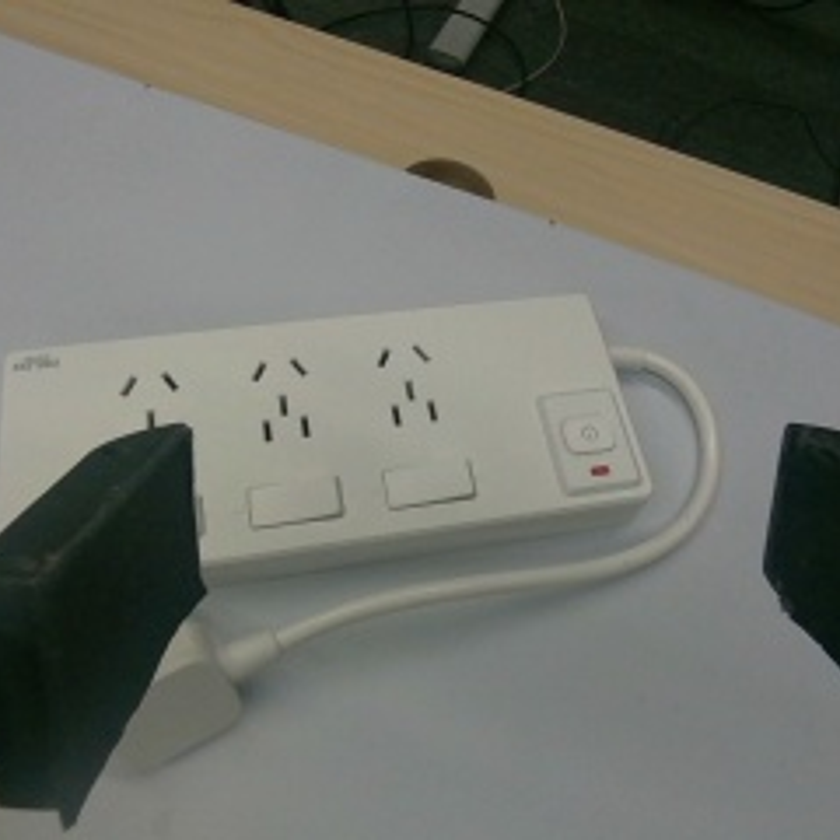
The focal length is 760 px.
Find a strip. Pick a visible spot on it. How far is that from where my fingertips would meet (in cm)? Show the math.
Where the fingertips would meet: pixel (471, 463), depth ≈ 11.2 cm
Strip: pixel (327, 446), depth ≈ 25.5 cm
Forward = object depth − fingertip depth = 25.5 − 11.2 = 14.3 cm
Right of the fingertips ≈ -3.7 cm
Down from the fingertips ≈ 0.3 cm
Distance = √(forward² + right² + down²) = √(14.3² + (-3.7)² + 0.3²) = 14.8 cm
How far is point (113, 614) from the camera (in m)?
0.075
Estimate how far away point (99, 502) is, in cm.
7.5
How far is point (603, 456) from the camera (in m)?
0.260
